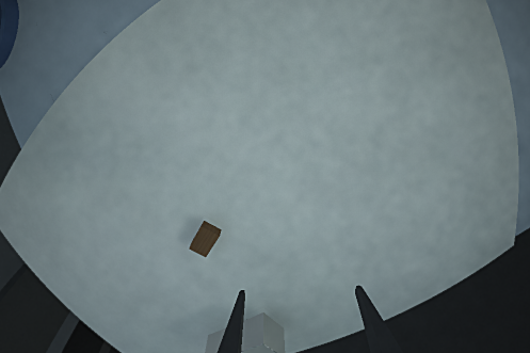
- jaw tips to the block @ (255,342) forward along the tool axis: 4.7 centimetres
- jaw tips to the block @ (205,239) forward along the tool axis: 7.7 centimetres
- jaw tips to the point at (268,75) forward along the tool axis: 8.9 centimetres
- jaw tips to the point at (198,111) forward along the tool axis: 8.8 centimetres
- side offset from the gripper to the block @ (255,342): 3.1 centimetres left
- the block @ (205,239) sideways distance from gripper: 7.2 centimetres left
